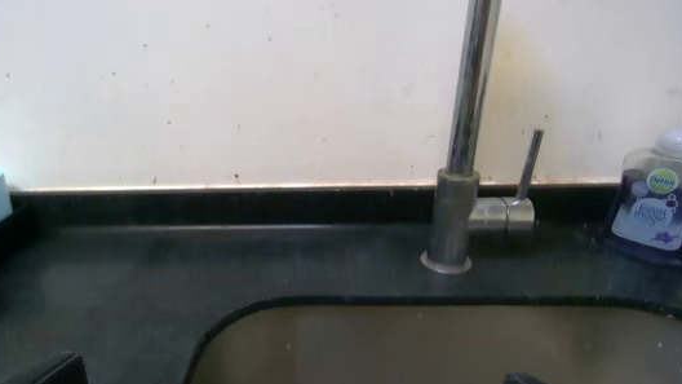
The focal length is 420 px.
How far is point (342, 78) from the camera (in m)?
0.443
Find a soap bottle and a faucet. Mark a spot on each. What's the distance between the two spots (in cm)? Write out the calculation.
Soap bottle: pixel (656, 224), depth ≈ 39.8 cm
Faucet: pixel (466, 213), depth ≈ 38.4 cm
Difference in the image plane ≈ 18.8 cm
Depth difference = 39.8 − 38.4 = 1.4 cm
Total distance = √(difference in the image plane² + depth difference²) = √(18.8² + 1.4²) = 18.9 cm
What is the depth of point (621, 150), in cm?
46.3
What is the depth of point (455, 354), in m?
0.360
